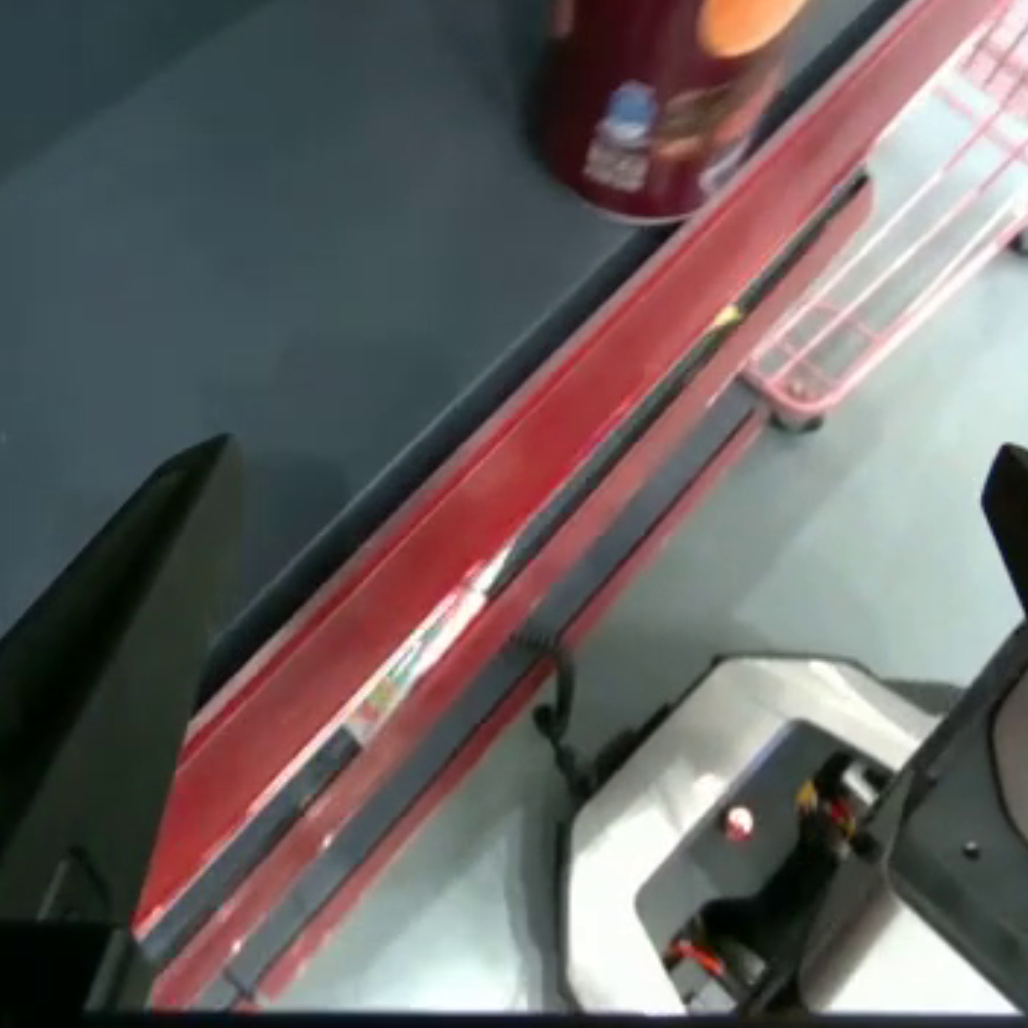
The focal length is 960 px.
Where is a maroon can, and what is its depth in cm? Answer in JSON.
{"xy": [663, 60], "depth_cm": 22.7}
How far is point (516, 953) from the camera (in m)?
1.097
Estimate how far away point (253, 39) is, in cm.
29.3
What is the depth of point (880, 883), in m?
0.330
